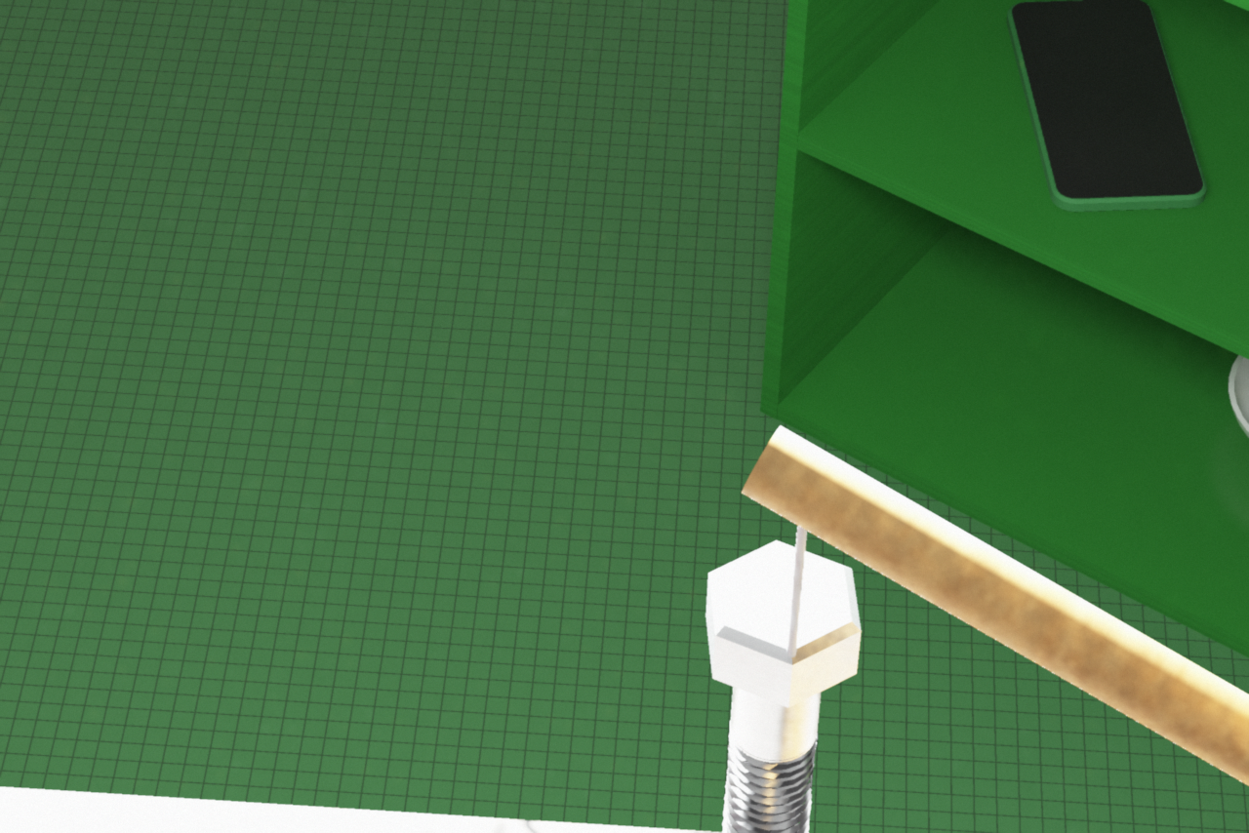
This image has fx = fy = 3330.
By my estimate, the bolt @ (777, 678) is 57 centimeters from the camera.
By my estimate, the point at (298, 708) is 162 centimeters from the camera.
By my estimate, the point at (805, 831) is 61 centimeters from the camera.
By my estimate, the point at (774, 565) is 58 centimeters from the camera.
By my estimate, the point at (865, 230) is 176 centimeters from the camera.
